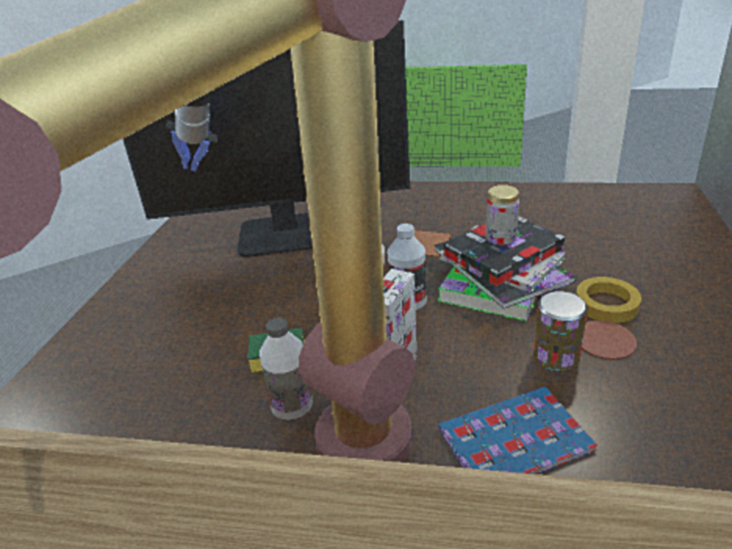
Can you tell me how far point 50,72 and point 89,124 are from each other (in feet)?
0.124

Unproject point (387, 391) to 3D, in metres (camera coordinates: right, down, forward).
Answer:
(0.027, 0.147, 0.741)

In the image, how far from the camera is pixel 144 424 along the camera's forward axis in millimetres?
917

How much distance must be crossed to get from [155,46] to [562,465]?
0.701m

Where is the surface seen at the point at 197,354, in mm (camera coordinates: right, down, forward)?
(-296, 140, 1048)

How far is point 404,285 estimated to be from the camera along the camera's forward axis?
2.882ft

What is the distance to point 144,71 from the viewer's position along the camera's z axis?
0.406 m

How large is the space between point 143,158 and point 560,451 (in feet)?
3.251

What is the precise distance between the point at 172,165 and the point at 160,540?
0.864 metres

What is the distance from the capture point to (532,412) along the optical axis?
0.862 m

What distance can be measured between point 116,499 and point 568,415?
0.601m

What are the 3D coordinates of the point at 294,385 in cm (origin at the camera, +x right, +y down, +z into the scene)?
(-10.4, 16.2, 87.0)

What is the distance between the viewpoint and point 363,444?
797mm

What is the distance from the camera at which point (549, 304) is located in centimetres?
91.0

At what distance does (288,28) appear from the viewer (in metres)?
0.477

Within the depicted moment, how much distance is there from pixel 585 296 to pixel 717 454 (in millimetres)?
348

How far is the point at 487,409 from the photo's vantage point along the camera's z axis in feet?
2.869

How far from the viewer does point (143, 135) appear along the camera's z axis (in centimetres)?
122.2
